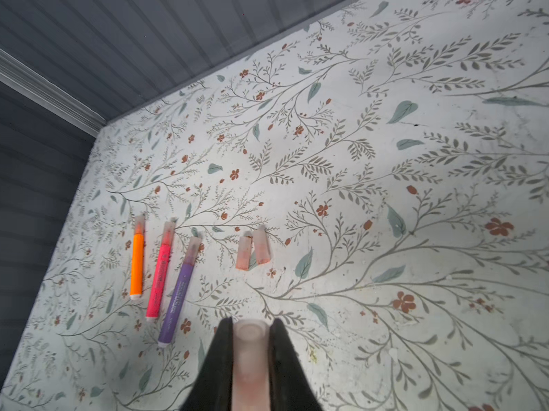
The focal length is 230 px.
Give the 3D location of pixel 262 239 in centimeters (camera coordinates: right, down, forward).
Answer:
(-1.6, 3.7, 26.8)

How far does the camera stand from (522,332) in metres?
0.176

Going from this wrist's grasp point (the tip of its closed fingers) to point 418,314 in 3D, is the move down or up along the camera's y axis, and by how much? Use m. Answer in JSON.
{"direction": "down", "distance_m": 0.034}

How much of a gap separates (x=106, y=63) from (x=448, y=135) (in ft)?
2.155

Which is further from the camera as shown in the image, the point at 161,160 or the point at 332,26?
the point at 161,160

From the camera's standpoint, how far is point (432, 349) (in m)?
0.190

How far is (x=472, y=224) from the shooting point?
20.6cm

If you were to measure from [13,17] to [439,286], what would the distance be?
0.798m

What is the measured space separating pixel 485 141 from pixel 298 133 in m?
0.184

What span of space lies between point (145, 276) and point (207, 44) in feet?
1.422

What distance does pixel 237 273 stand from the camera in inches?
11.04

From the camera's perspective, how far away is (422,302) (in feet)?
0.662

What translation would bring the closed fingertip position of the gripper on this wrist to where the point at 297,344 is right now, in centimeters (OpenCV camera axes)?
(3.1, 7.7, 13.3)

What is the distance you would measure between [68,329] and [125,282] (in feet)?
0.502

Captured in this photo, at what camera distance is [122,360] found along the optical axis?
30.8 cm

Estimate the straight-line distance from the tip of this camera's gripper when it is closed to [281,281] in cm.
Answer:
16.4

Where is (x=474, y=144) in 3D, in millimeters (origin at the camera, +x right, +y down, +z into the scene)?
(177, -51, 225)

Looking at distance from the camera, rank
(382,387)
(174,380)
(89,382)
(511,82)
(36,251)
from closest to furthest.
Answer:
(382,387) < (511,82) < (174,380) < (89,382) < (36,251)

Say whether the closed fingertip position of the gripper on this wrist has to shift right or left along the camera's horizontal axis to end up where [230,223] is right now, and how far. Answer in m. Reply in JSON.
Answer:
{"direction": "left", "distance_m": 0.051}

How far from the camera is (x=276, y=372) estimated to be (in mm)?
62

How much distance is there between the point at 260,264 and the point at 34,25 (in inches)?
25.19

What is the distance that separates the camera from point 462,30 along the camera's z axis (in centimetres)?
26.5

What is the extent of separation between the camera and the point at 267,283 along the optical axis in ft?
0.854

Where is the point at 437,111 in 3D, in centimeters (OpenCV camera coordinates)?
(16.3, -8.9, 24.8)

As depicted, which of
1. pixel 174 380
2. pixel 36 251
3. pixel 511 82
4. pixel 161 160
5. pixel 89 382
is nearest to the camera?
pixel 511 82

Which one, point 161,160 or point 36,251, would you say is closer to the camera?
point 161,160

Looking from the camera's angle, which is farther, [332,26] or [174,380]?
[332,26]
